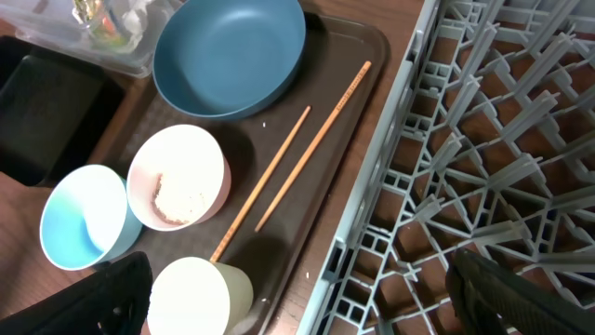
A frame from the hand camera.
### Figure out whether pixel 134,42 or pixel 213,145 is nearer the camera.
pixel 213,145

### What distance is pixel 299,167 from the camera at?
34.4 cm

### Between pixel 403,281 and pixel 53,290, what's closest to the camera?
pixel 403,281

